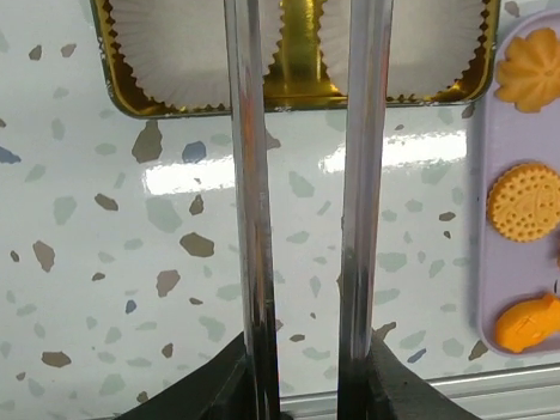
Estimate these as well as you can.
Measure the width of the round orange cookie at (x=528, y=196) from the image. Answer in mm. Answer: Best guess: 46 millimetres.
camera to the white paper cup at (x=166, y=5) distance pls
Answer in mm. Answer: Maybe 229 millimetres.
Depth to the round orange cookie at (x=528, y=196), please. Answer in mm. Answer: 275 millimetres from the camera.
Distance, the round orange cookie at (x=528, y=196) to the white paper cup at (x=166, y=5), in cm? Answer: approx 22.1 centimetres
